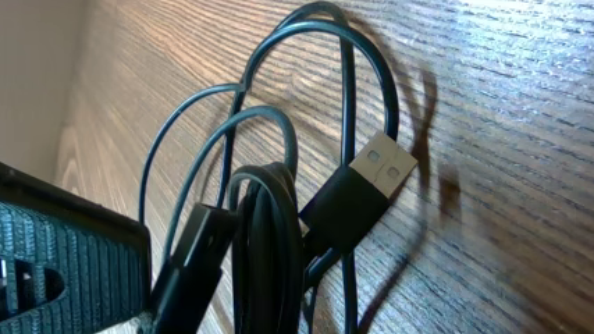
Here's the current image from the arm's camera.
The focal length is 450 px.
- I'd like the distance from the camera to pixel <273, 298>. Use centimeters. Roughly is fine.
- 9 centimeters
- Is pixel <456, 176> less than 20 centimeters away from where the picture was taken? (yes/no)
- yes
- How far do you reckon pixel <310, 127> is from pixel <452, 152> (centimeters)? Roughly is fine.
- 6 centimeters
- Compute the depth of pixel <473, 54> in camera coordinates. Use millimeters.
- 112 millimeters
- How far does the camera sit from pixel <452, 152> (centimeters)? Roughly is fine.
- 11 centimeters
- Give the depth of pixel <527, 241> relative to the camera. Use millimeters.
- 96 millimeters
